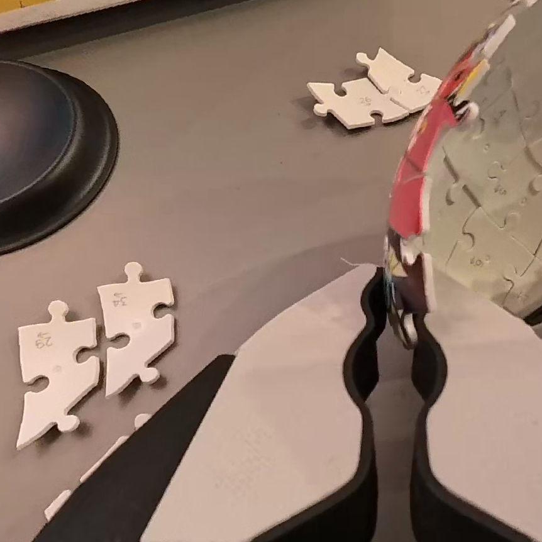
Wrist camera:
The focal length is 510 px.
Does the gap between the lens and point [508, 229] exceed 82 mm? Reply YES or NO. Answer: YES.
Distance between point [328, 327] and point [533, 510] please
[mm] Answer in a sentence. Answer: Measured point to point, point [328, 327] and point [533, 510] are 52 mm apart.
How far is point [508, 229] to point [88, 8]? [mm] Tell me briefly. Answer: The distance separating point [508, 229] and point [88, 8] is roughly 194 mm.
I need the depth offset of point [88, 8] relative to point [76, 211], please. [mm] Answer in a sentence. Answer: The offset in depth of point [88, 8] relative to point [76, 211] is 32 mm.
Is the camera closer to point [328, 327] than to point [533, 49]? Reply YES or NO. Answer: YES.
